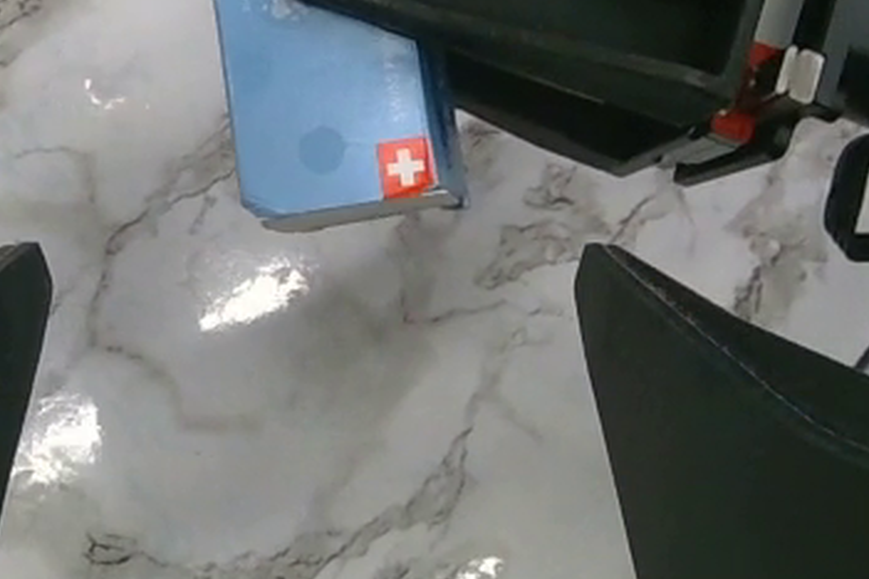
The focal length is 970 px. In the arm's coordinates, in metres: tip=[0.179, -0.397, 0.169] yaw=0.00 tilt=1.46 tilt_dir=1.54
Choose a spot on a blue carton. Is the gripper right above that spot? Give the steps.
Blue carton: at (342, 115)
Going straight down, the gripper lands at: (155, 501)
Error right in the picture ≈ 0.009 m
Error up in the picture ≈ 0.038 m
Picture right, in the arm's axes = (cos(yaw), sin(yaw)) = (cos(0.00), sin(0.00)) = (1.000, 0.000)
Picture up, in the arm's axes = (-sin(yaw), cos(yaw)) = (0.000, 1.000)
Move = error right × picture right + error up × picture up = 0.009 × (1.000, 0.000) + 0.038 × (0.000, 1.000) = (0.009, 0.038) m
New position = tip + move = (0.179, -0.397) + (0.009, 0.038) = (0.188, -0.359) m
Length of the move = √(0.009² + 0.038²) = 0.039 m
Lined up (within 0.02 m)? 0.039 ≥ 0.02, so no
